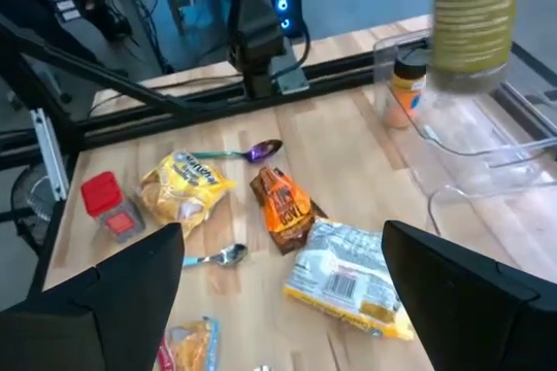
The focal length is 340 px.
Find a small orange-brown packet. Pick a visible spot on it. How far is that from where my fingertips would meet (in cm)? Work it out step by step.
Where the fingertips would meet: at (291, 240), depth ≈ 10.9 cm
Small orange-brown packet: at (292, 210), depth ≈ 45.9 cm
Forward = object depth - fingertip depth = 45.9 - 10.9 = 35.0 cm
Right of the fingertips ≈ 3.5 cm
Down from the fingertips ≈ 1.9 cm
Straight-line distance = √(forward² + right² + down²) = √(35.0² + 3.5² + 1.9²) = 35.2 cm
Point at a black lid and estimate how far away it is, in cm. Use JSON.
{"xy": [411, 63], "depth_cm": 45.3}
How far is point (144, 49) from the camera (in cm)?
156.4
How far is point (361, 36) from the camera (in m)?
0.701
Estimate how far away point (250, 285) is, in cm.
41.3
